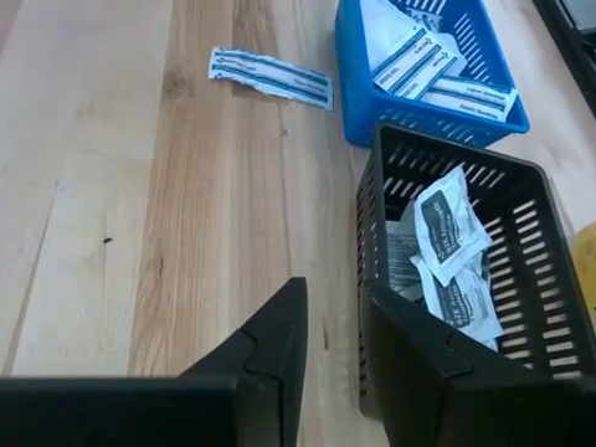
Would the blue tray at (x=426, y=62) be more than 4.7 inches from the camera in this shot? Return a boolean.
true
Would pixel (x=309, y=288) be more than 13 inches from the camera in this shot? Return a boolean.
false
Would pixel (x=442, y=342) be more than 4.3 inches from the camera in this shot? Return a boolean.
false
